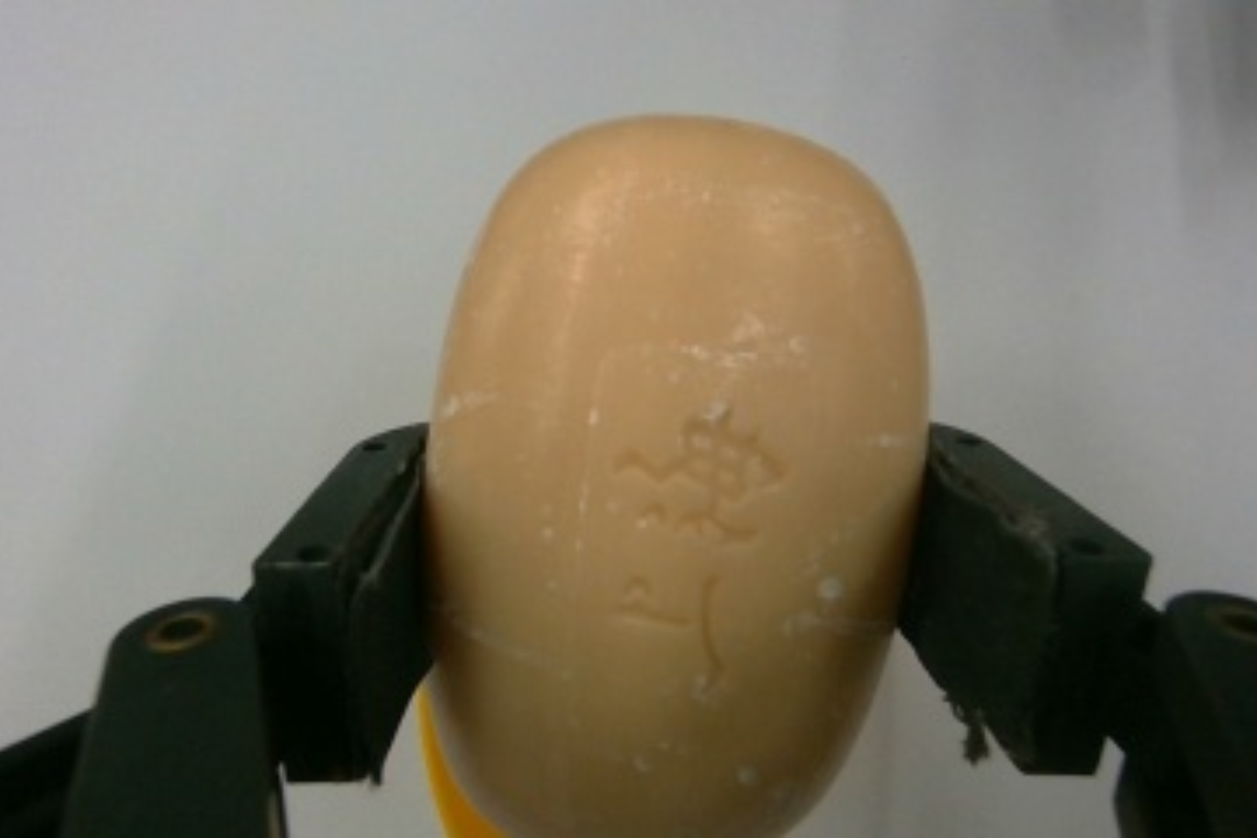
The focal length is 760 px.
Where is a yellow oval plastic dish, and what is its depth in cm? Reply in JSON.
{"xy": [672, 462], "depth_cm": 7.4}
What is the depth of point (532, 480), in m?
0.08
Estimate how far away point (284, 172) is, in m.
0.24
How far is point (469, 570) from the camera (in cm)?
8.1
